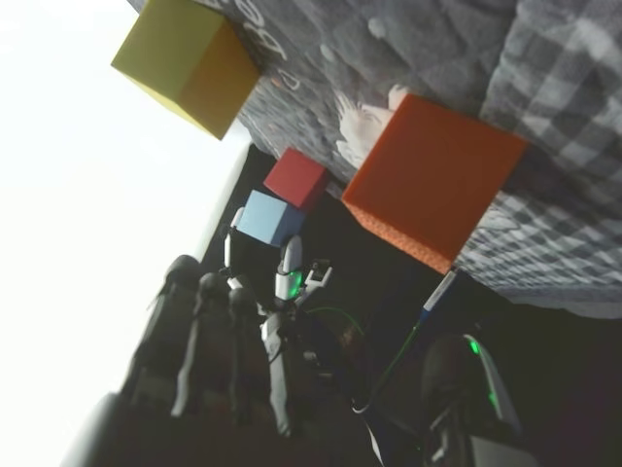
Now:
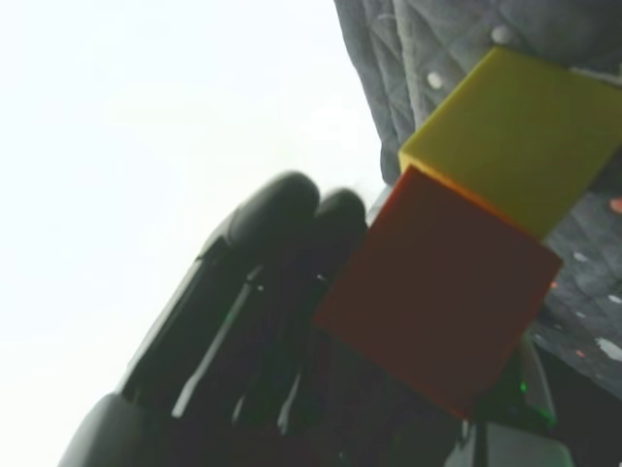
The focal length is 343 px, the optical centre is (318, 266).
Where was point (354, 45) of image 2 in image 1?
out of view
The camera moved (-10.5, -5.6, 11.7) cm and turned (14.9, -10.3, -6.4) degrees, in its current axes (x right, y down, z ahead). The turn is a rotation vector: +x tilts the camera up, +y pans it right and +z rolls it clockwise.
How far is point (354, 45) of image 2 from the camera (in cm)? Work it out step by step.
In image 1: out of view, so can't triangulate
Estimated depth ~ 14.4 cm
